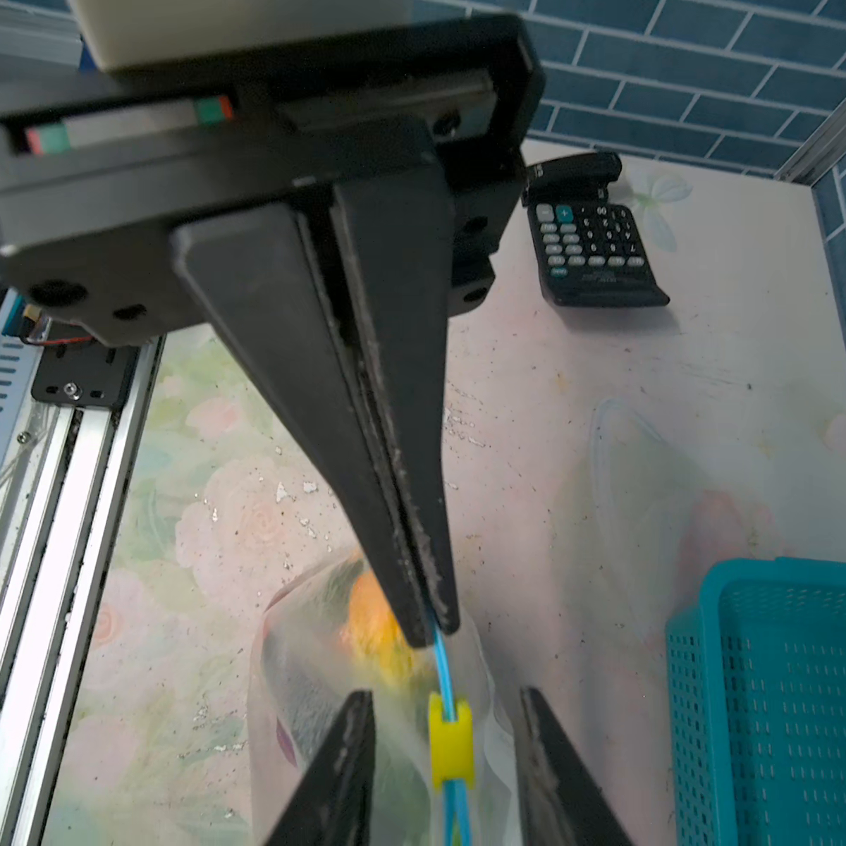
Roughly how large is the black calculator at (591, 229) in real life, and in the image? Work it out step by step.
Real size ≈ 16.0 cm
Edges: (576, 156), (608, 307)
Apparent size = √((608 − 576)² + (307 − 156)²) = 154 px
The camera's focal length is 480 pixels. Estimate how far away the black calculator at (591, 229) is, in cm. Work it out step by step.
Depth = focal length × real size ÷ apparent size = 480 × 16.0 ÷ 154 = 49.9 cm
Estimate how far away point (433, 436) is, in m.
0.092
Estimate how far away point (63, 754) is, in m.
0.346
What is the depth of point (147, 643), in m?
0.365
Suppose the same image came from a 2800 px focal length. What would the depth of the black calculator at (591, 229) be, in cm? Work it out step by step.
Depth = focal length × real size ÷ apparent size = 2800 × 16.0 ÷ 154 = 290.9 cm
